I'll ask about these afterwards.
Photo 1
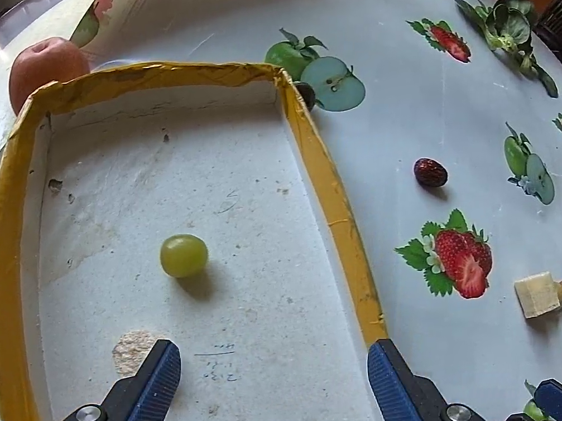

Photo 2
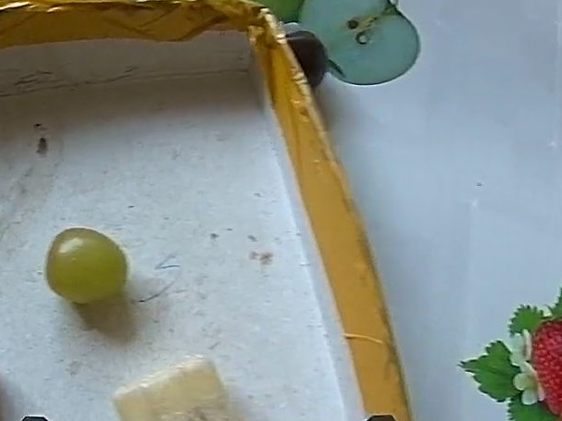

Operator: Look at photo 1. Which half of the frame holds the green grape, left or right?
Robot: Left.
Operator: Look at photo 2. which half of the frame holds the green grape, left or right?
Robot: Left.
